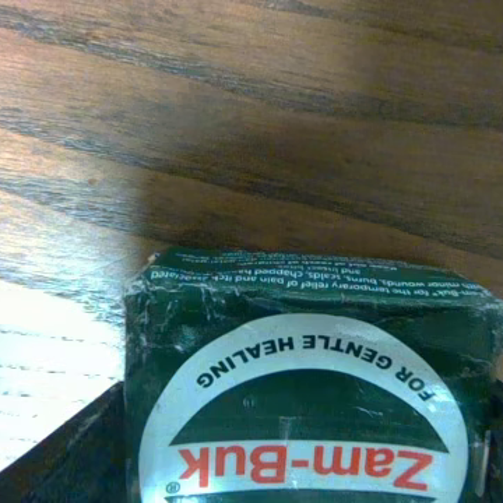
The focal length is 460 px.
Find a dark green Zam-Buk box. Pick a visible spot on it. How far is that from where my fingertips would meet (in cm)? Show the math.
Where the fingertips would meet: pixel (284, 415), depth ≈ 9.5 cm
Dark green Zam-Buk box: pixel (309, 370), depth ≈ 7.2 cm
Ahead = object depth - fingertip depth = 7.2 - 9.5 = -2.3 cm
Right of the fingertips ≈ 0.4 cm
Down from the fingertips ≈ -1.5 cm
Total distance = √(ahead² + right² + down²) = √((-2.3)² + 0.4² + (-1.5)²) = 2.8 cm
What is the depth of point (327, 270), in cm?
8.6
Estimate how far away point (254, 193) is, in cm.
9.3
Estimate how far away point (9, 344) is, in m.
0.097
